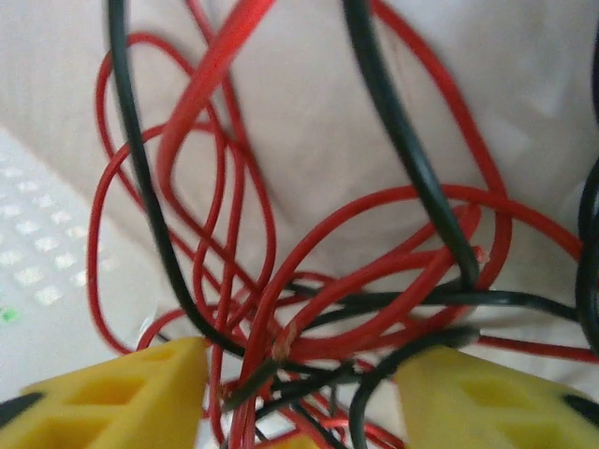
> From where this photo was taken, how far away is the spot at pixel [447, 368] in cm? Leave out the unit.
7.4
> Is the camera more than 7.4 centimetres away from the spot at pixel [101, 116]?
yes
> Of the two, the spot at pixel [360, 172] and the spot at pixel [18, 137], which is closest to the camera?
spot at pixel [360, 172]
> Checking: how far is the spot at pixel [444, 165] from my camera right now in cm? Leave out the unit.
8.5
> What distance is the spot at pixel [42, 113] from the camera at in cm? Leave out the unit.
16.3
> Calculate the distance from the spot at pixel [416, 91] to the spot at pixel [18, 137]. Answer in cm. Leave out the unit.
19.6
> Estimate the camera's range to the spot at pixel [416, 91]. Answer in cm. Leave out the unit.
8.0
